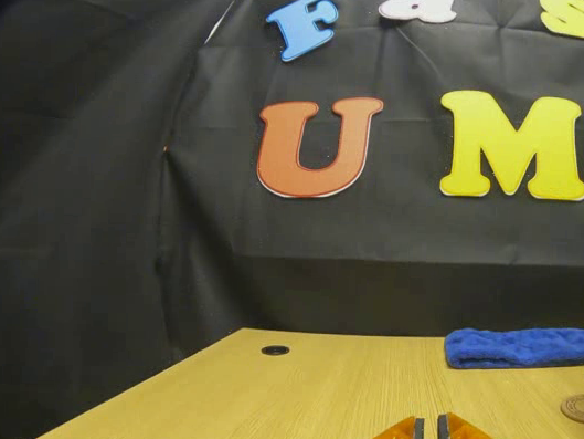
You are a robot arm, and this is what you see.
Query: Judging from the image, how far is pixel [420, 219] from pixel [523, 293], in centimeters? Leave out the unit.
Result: 27.8
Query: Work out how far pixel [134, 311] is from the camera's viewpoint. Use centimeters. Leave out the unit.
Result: 75.8
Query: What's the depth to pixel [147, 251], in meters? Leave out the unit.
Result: 0.825
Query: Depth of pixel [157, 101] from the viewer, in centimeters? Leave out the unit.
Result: 86.8
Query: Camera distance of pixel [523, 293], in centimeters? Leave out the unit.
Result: 57.3
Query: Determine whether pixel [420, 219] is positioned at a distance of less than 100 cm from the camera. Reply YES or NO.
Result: YES
